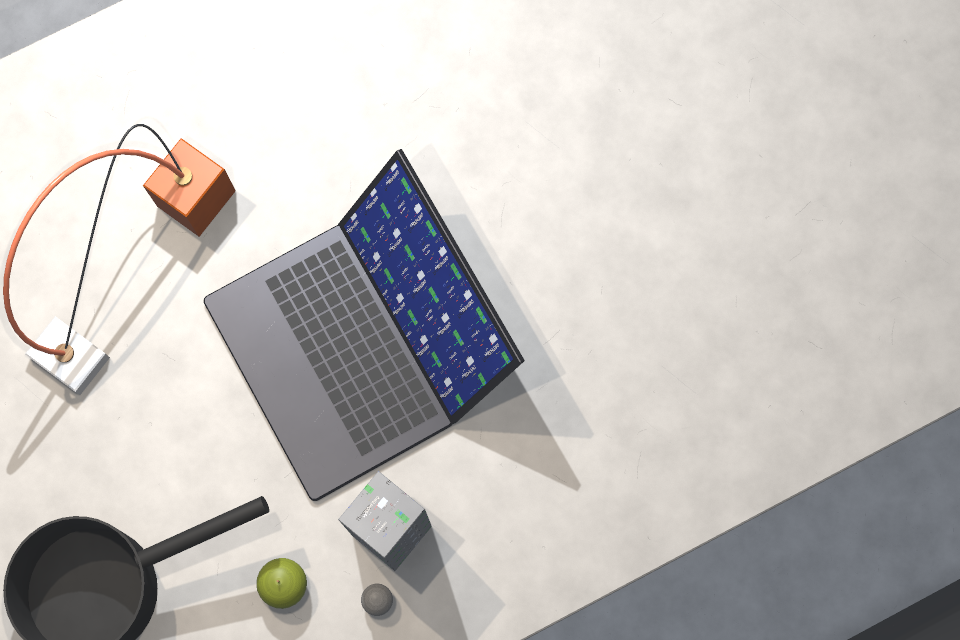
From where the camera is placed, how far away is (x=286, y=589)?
2104 mm

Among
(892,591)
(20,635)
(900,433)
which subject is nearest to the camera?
(20,635)

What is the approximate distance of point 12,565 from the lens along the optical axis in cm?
208.3

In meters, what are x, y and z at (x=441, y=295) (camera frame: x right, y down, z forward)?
(-0.048, -0.030, 2.125)

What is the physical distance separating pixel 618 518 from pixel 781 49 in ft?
2.194

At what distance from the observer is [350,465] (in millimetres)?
2181

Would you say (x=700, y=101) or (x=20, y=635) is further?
(x=700, y=101)

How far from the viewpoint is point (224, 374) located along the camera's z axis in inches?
87.46

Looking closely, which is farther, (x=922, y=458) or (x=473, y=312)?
(x=922, y=458)

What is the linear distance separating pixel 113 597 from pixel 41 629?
0.317 ft

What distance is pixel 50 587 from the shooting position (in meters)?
2.160

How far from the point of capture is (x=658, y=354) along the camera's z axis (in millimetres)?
2219

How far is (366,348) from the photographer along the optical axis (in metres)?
2.213

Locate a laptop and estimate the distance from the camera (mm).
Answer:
(365,335), 2217 mm

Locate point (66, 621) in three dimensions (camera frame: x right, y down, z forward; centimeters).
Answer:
(-51.6, 37.7, 215.0)

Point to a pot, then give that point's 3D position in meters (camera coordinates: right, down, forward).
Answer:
[96, 576], at (-0.482, 0.322, 2.162)

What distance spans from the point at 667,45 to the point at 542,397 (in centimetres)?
50.9

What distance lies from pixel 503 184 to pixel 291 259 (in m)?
0.296

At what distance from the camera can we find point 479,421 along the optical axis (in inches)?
86.74
